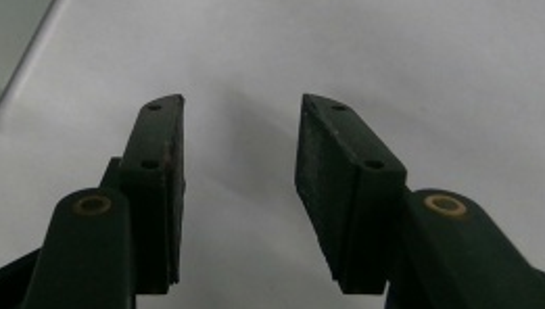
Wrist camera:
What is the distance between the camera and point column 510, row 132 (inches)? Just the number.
5.3

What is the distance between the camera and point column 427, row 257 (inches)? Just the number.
2.6

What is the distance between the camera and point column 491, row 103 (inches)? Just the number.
5.3

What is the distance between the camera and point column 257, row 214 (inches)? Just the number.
5.1

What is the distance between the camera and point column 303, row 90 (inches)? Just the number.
5.0

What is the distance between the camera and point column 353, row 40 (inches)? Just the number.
5.0

